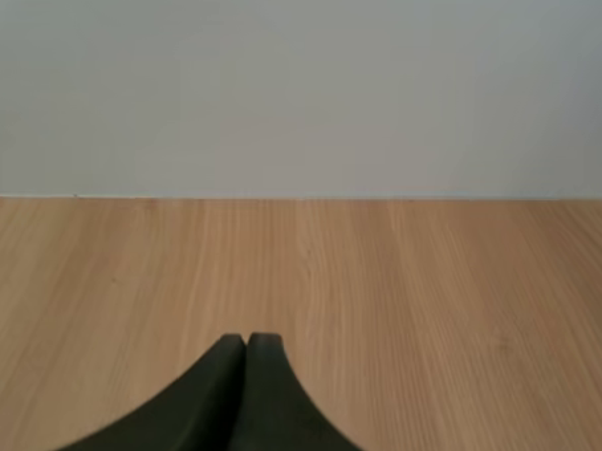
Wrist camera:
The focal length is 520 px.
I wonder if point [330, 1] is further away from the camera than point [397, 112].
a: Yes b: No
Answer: b
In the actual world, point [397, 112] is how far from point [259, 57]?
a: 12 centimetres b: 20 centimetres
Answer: a
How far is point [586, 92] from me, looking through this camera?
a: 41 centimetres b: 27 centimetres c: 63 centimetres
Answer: a
